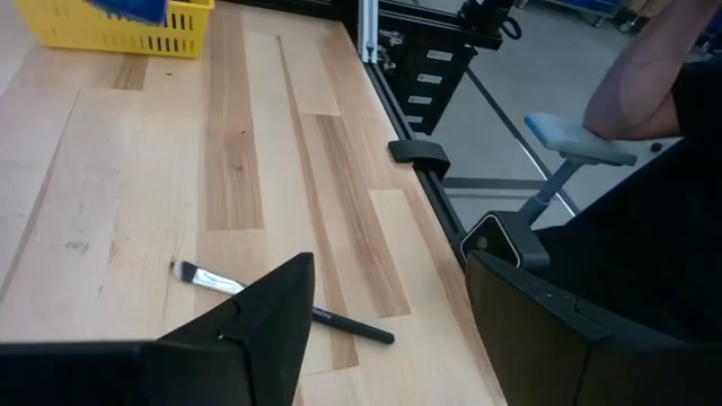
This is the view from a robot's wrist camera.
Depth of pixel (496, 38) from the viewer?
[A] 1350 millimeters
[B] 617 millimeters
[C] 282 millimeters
[B] 617 millimeters
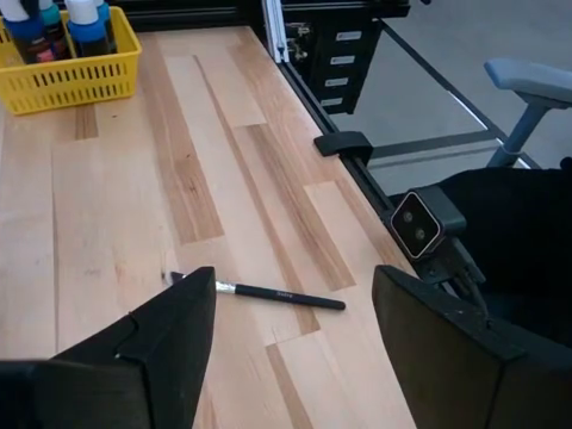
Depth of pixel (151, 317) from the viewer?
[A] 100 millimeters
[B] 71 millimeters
[B] 71 millimeters
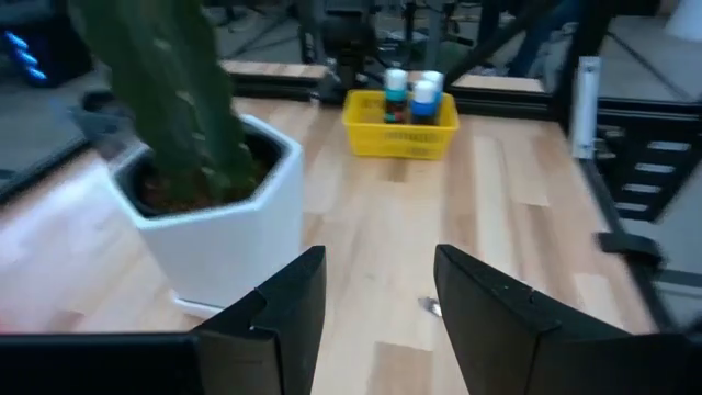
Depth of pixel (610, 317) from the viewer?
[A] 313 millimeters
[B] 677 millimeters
[A] 313 millimeters
